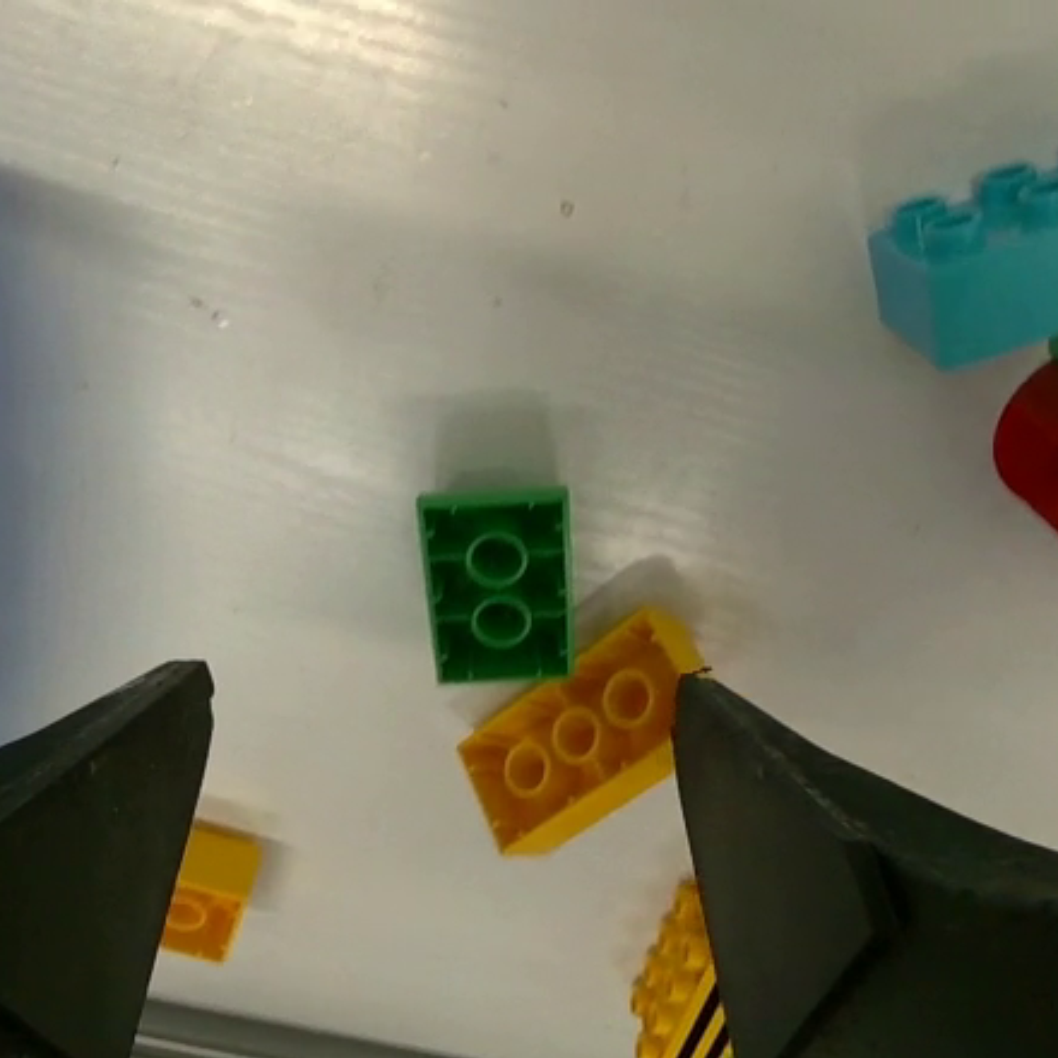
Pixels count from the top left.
I need to know whether the small green plastic brick at (491, 547) is too wide for fingers that open to 3 inches. Is it? Reply YES or NO.
Answer: NO
Up or down: where is the small green plastic brick at (491, 547) in the image relative to the yellow brick at (578, 746)?
Answer: up
